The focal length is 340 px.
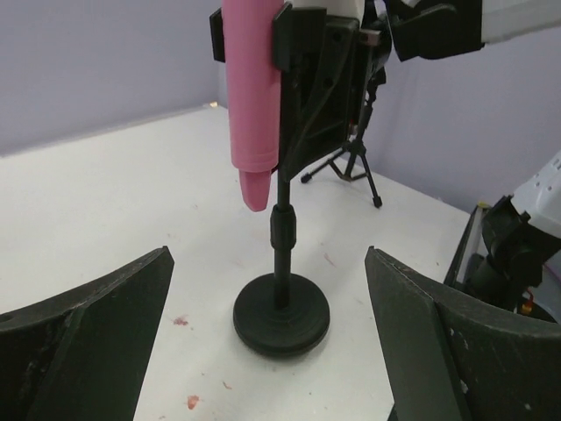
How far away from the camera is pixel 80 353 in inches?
3.30

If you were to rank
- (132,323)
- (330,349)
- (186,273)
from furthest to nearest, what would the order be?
1. (186,273)
2. (330,349)
3. (132,323)

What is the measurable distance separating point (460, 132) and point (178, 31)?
0.669 m

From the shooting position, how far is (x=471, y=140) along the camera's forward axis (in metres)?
0.700

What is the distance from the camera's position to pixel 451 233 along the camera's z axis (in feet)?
2.078

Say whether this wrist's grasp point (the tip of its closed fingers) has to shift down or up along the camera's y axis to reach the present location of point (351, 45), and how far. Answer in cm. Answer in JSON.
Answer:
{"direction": "up", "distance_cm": 14.0}

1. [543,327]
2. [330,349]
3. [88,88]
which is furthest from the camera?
[88,88]

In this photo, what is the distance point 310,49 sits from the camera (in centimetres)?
22.4

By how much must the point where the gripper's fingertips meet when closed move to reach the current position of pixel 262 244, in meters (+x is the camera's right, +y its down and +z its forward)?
(-0.024, 0.026, 0.371)

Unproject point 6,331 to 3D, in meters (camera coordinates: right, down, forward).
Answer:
(-0.053, 0.022, 0.065)

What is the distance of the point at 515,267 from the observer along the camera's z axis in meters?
0.417

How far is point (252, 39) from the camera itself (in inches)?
7.13

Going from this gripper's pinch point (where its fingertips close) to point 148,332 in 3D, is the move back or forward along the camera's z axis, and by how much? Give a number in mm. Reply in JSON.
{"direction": "back", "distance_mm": 23}

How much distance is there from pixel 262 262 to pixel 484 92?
54.2cm

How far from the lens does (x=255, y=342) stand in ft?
1.150

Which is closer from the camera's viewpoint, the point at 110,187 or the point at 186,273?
the point at 186,273

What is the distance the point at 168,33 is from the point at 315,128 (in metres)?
0.673

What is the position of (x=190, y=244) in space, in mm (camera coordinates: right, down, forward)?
(-132, 42, 491)

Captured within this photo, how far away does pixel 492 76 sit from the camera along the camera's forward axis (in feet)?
2.092

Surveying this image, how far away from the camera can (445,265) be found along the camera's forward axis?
55.4 centimetres

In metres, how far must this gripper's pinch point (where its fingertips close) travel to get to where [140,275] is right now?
0.053

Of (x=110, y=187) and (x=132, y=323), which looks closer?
(x=132, y=323)

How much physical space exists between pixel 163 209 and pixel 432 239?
46.3 cm

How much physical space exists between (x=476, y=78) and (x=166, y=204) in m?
0.619

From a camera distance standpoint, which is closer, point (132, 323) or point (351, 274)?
point (132, 323)

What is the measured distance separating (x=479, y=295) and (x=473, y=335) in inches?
19.07

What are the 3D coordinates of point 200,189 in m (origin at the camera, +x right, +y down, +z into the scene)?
(-0.147, -0.046, 0.613)
